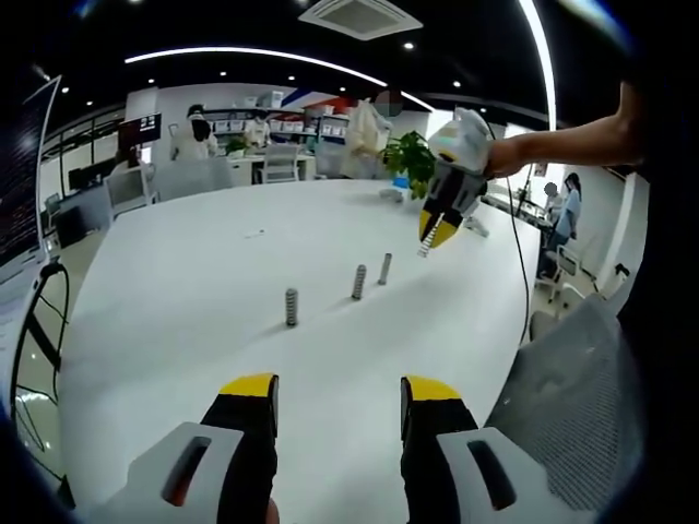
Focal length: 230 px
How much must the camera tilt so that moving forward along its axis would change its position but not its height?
29°
